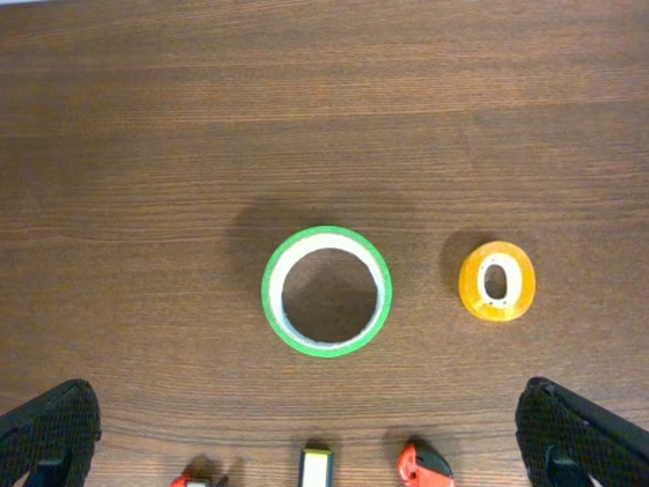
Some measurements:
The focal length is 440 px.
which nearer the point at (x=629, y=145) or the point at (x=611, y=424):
The point at (x=611, y=424).
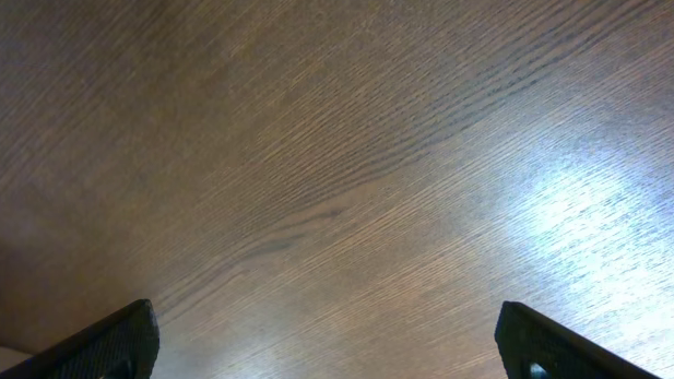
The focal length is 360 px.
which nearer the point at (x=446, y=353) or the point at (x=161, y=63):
The point at (x=161, y=63).
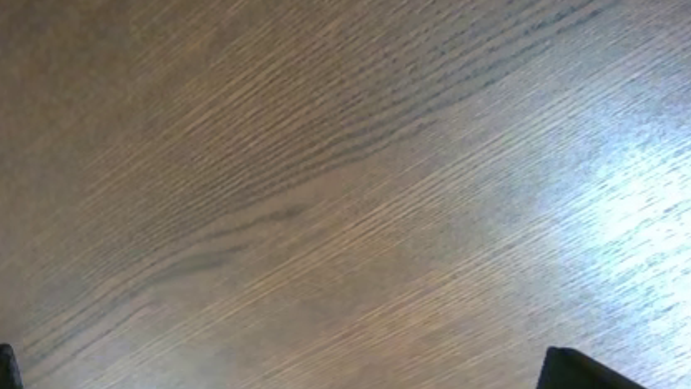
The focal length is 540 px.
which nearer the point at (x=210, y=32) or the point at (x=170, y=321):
The point at (x=210, y=32).
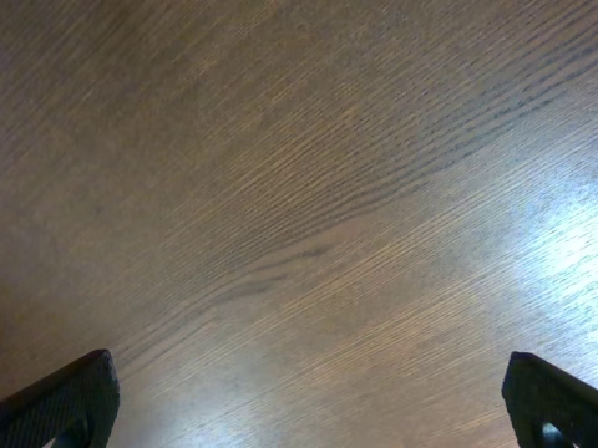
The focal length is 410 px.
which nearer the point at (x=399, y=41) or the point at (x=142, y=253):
The point at (x=399, y=41).
